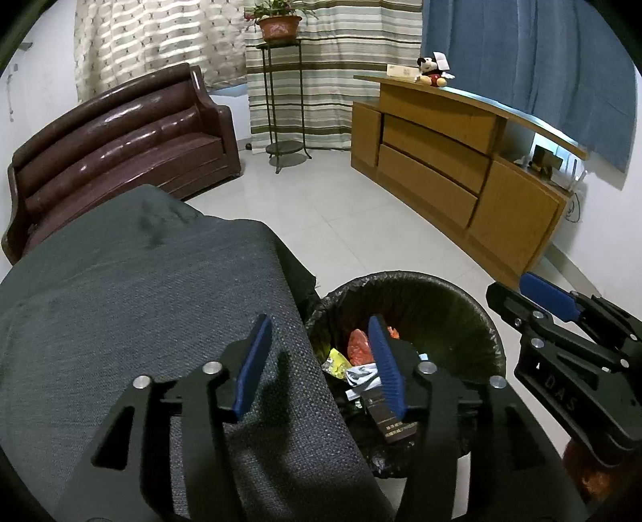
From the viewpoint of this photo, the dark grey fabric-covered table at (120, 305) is 0.16 m away.
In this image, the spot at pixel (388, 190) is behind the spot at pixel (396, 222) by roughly 0.20 m.
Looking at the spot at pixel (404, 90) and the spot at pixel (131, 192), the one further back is the spot at pixel (404, 90).
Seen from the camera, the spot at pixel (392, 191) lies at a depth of 1.39 m.
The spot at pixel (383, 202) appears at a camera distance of 1.35 m.
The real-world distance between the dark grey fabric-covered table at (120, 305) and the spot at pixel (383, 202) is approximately 1.35 m.
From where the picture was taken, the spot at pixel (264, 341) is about 0.10 m away.
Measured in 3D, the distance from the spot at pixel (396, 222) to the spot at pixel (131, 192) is 1.14 m.
